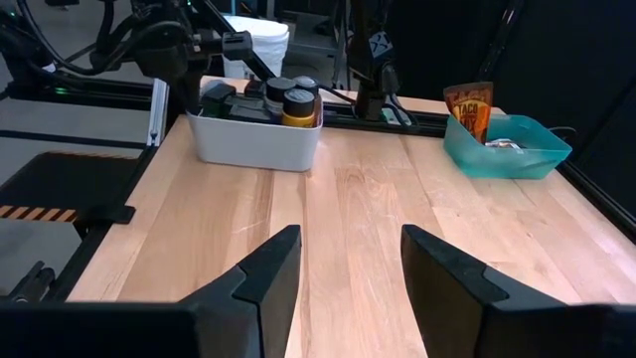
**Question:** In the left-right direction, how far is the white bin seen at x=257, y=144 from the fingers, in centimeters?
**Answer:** Roughly 10.0 centimeters left.

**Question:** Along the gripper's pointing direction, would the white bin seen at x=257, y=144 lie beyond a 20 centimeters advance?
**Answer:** yes

